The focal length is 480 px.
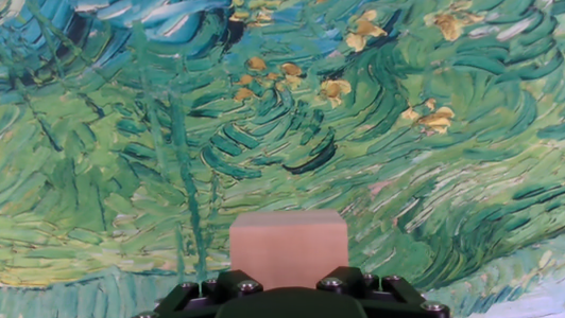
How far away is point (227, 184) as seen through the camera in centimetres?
35.0

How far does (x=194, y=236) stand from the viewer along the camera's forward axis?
352 millimetres

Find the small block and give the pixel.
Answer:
[289,245]

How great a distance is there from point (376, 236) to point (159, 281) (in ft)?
0.533

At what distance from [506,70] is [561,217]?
11.9 cm

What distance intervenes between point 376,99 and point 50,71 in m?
0.232

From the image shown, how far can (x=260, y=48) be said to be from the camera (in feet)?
1.121

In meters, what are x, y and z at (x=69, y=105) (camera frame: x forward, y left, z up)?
(0.342, 0.150, 0.038)

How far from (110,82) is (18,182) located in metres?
0.097

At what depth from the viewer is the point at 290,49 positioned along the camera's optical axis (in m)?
0.343

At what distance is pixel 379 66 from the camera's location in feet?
1.135

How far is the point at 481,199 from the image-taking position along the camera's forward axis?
14.00 inches

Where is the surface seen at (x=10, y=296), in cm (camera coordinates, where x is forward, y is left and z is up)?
(35.1, 19.6, -9.9)

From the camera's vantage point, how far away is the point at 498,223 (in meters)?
0.357

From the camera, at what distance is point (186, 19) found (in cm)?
33.8
